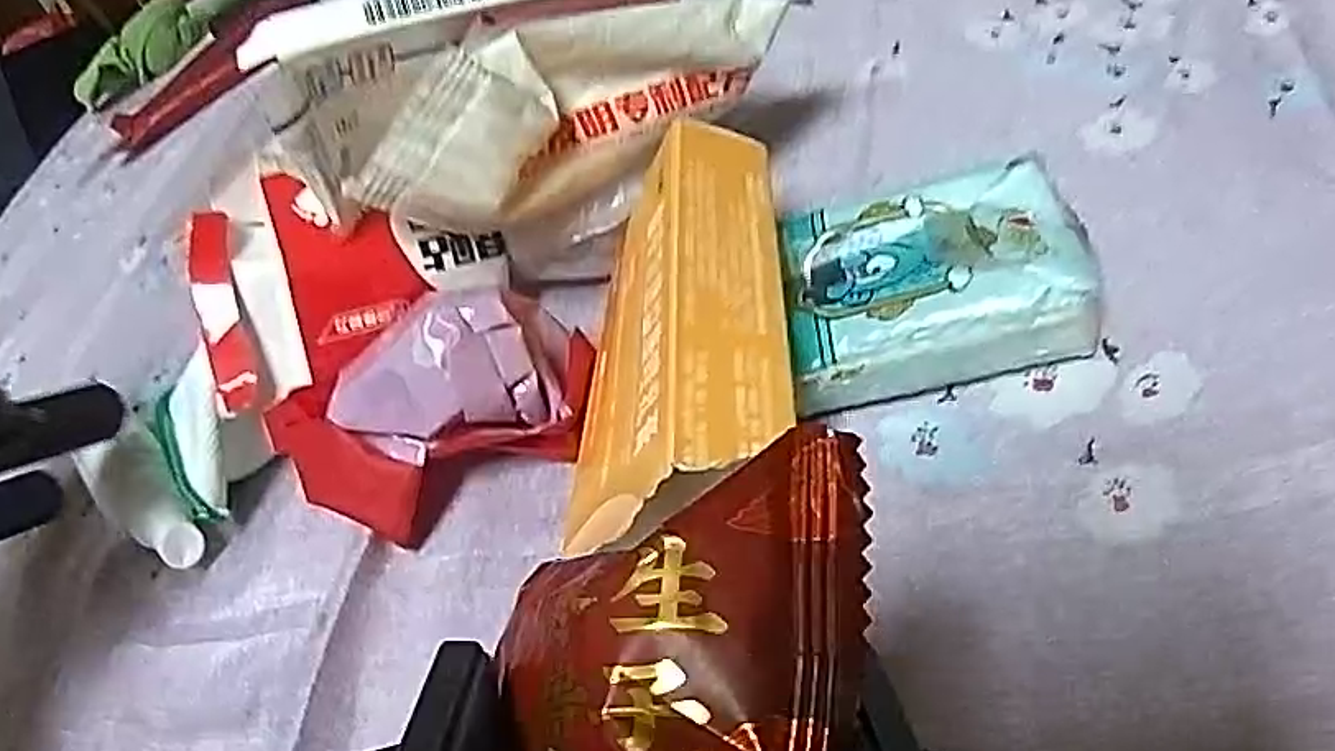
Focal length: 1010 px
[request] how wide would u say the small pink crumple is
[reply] 3.7 cm.
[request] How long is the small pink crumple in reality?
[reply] 5.9 cm.
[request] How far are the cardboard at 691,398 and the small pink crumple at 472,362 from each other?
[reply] 6.7 cm.
